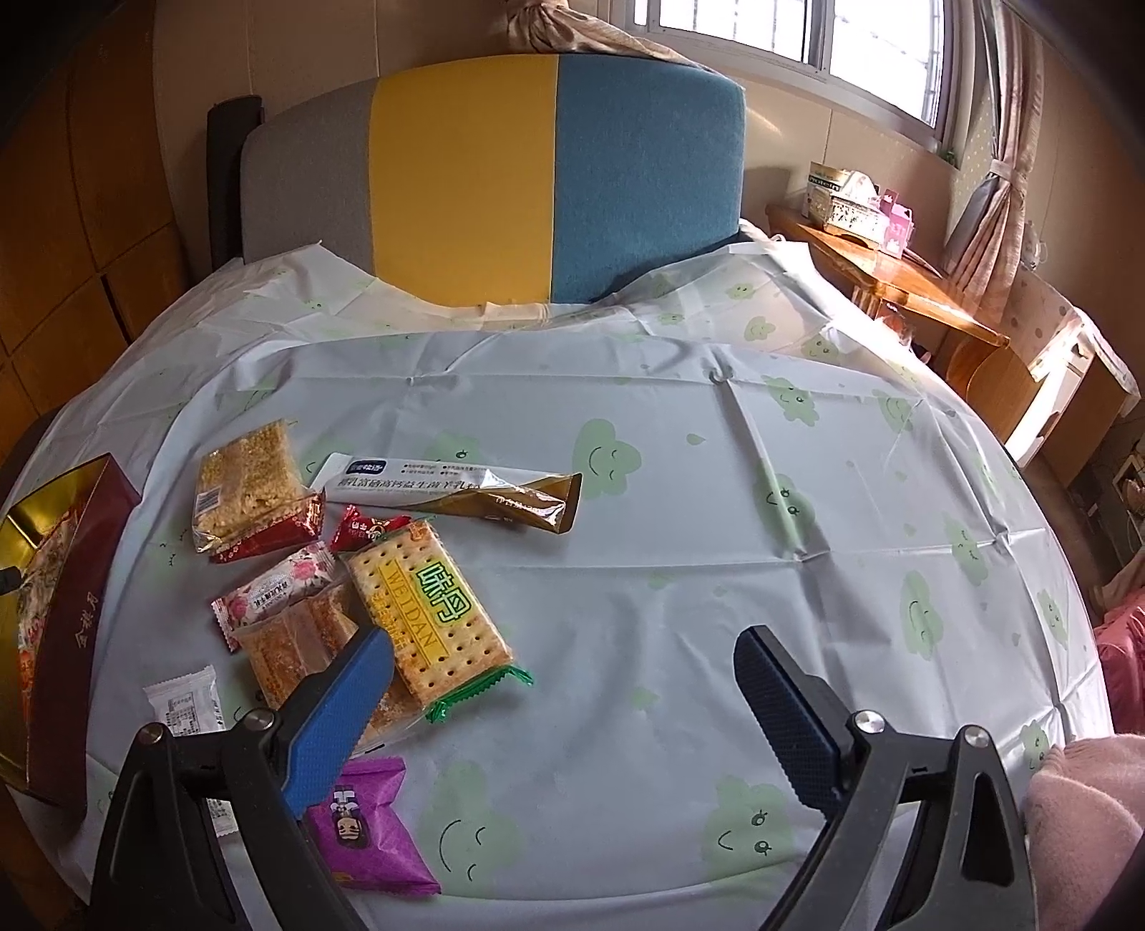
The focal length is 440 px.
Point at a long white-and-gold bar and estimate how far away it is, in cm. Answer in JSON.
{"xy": [459, 490], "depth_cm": 24.3}
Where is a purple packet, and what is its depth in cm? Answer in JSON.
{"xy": [369, 823], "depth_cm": 12.0}
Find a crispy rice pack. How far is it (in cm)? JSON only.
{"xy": [242, 486], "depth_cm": 21.0}
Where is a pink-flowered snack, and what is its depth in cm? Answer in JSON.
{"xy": [276, 584], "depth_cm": 19.7}
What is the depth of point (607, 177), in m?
0.660
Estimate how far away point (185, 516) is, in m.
0.232
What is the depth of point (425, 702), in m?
0.165
